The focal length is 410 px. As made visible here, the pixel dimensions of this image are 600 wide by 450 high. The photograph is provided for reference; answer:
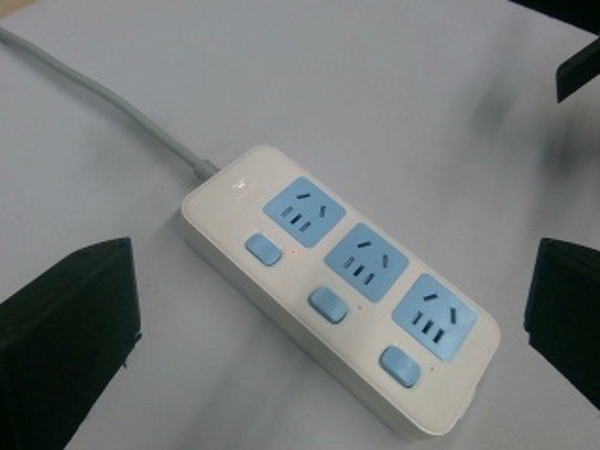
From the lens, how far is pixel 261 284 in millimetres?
194

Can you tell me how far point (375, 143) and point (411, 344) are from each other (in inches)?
6.12

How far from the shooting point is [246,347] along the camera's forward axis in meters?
0.205

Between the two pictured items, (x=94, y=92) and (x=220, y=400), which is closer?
(x=220, y=400)

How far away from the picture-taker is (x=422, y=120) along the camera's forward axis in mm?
316

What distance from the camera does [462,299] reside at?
20.7 cm

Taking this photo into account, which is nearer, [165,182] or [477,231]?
[165,182]

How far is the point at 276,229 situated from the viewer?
21.1 centimetres

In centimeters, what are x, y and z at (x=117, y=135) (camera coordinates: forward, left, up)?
(26.1, 11.8, 5.8)

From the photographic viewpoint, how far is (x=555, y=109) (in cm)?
35.0

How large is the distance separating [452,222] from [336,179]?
8.2cm

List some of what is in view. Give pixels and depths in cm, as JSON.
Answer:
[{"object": "strip", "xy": [347, 282], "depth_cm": 20.1}]

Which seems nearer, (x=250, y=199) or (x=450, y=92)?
(x=250, y=199)

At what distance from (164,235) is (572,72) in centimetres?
27.5

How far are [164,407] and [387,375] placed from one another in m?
0.103

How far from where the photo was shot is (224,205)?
214 mm

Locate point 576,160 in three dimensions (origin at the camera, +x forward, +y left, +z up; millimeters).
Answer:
(322, -218, 51)

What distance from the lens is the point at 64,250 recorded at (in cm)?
21.6
